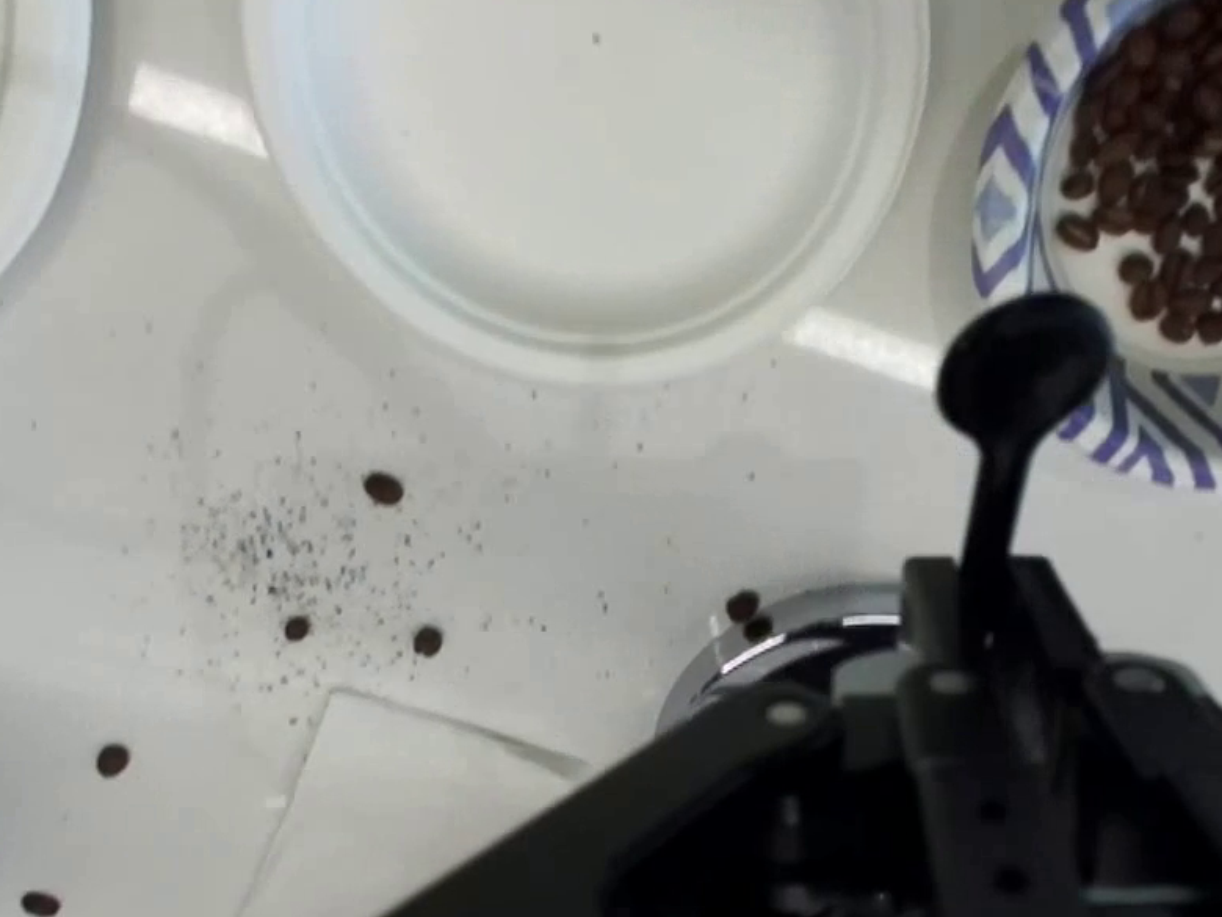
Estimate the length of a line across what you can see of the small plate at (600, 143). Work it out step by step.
True size ~ 14.4 cm
Opposite edges: (279, 170), (904, 170)
Size in the image = 904 - 279 = 625 px
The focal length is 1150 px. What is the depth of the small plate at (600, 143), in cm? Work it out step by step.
Distance = focal length * true size / size in the image = 1150 * 14.4 / 625 = 26.5 cm
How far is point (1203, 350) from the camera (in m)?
0.321
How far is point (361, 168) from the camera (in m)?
0.267
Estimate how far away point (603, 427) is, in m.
0.313
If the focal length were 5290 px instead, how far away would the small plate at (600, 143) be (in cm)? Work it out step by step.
Distance = focal length * true size / size in the image = 5290 * 14.4 / 625 = 121.9 cm
